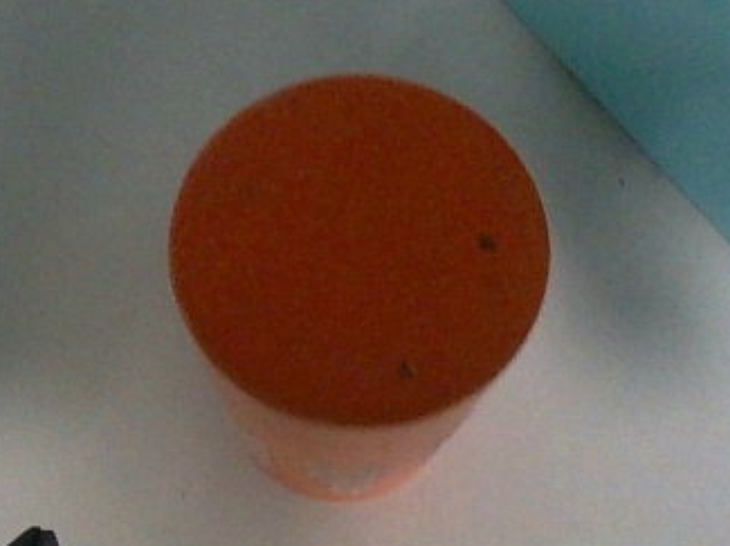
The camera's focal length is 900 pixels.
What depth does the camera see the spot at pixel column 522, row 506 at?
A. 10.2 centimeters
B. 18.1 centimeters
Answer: B. 18.1 centimeters
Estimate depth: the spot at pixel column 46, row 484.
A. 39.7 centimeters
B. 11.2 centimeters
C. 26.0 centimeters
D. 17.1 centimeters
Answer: D. 17.1 centimeters
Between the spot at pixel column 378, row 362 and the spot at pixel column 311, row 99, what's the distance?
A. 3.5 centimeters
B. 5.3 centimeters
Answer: A. 3.5 centimeters
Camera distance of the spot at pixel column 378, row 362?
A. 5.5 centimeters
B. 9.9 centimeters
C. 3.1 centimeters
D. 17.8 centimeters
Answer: B. 9.9 centimeters
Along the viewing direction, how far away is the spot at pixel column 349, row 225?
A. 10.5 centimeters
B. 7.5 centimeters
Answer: A. 10.5 centimeters
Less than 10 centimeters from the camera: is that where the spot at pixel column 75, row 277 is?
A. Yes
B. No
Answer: B. No
